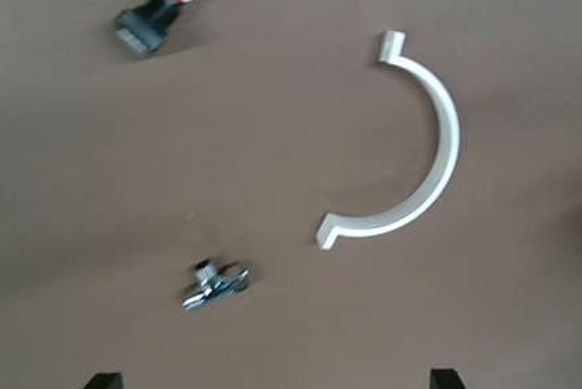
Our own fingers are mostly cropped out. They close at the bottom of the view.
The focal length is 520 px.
Prompt: The white curved strip: nearer than 17 centimetres to the end effector's fingertips?
Options: Yes | No
Response: No

